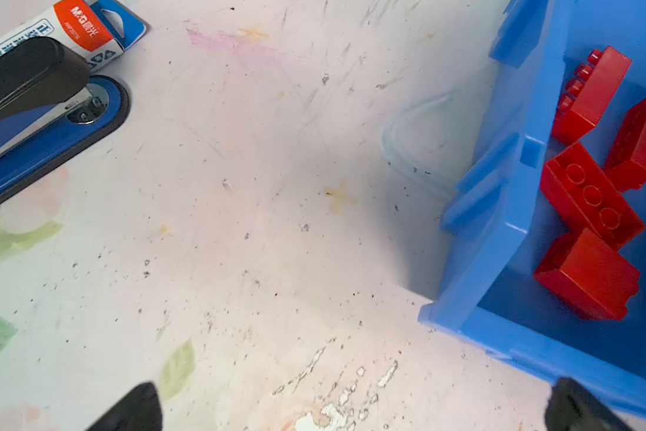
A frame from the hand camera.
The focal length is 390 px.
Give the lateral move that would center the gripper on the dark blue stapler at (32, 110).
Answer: Left 182 millimeters
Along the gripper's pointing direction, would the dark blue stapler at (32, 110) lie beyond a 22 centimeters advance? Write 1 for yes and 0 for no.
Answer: 0
